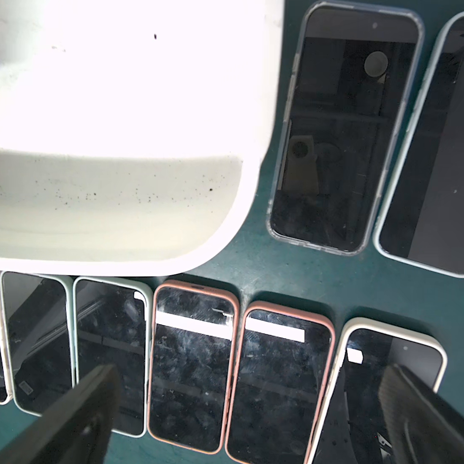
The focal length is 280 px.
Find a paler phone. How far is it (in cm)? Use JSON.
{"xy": [287, 338], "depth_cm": 23.5}
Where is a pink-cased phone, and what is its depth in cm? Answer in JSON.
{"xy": [259, 305], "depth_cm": 23.4}
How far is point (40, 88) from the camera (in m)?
0.236
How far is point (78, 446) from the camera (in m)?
0.082
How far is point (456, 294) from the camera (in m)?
0.211
